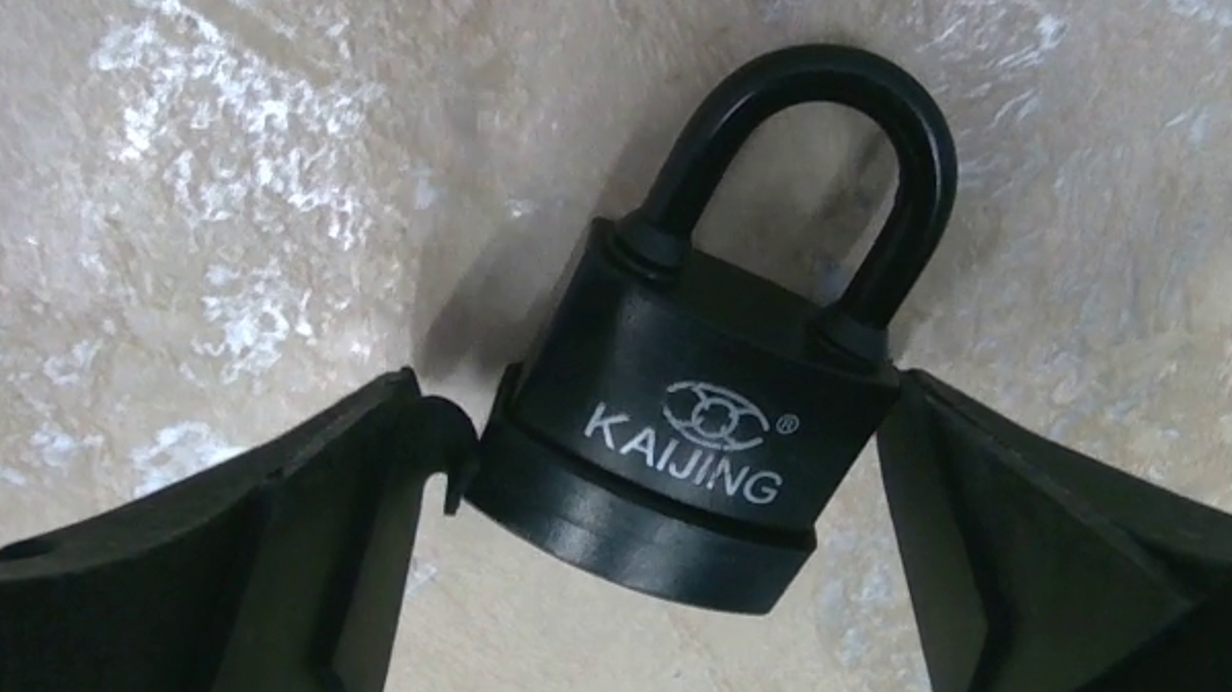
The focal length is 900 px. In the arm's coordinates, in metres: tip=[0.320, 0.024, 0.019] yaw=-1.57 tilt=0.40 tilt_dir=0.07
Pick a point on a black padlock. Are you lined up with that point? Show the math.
Black padlock: pixel (699, 395)
Spot straight below the gripper: (657, 379)
Offset right in the image ≈ 0.006 m
Offset up in the image ≈ 0.010 m
Image right, in the arm's axes = (cos(yaw), sin(yaw)) = (cos(-1.57), sin(-1.57)) = (0.001, -1.000)
Image up, in the arm's axes = (-sin(yaw), cos(yaw)) = (1.000, 0.001)
Move = offset right × image right + offset up × image up = 0.006 × (0.001, -1.000) + 0.010 × (1.000, 0.001) = (0.010, -0.006) m
Target = tip + move = (0.320, 0.024) + (0.010, -0.006) = (0.330, 0.018) m
Distance to move = √(0.010² + (-0.006)²) = 0.012 m
Lined up (within 0.02 m)? 0.012 < 0.02, so yes
